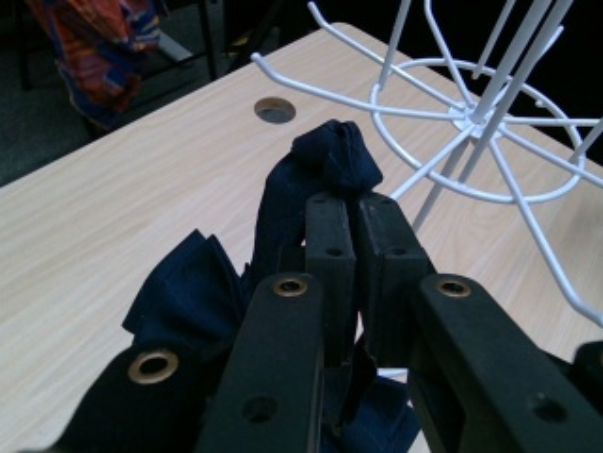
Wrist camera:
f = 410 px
1. In terms of distance to the camera, which is greater: the surface at (14, 165) or the surface at (51, 233)?
the surface at (14, 165)
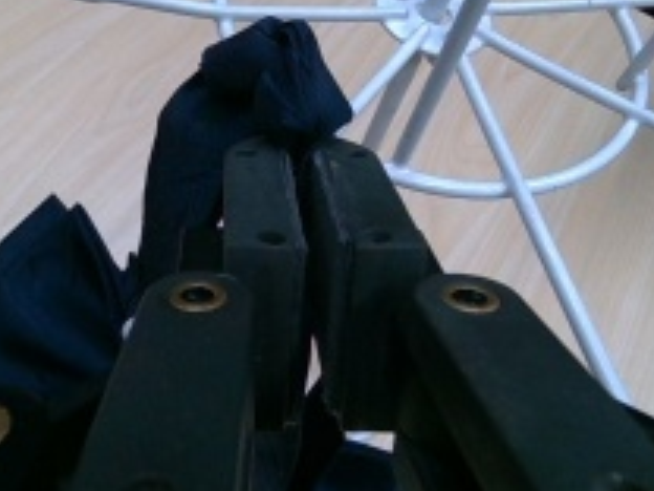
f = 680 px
2. In terms of distance to the camera, which is greater: the surface at (51, 48) or the surface at (369, 180)?
the surface at (51, 48)
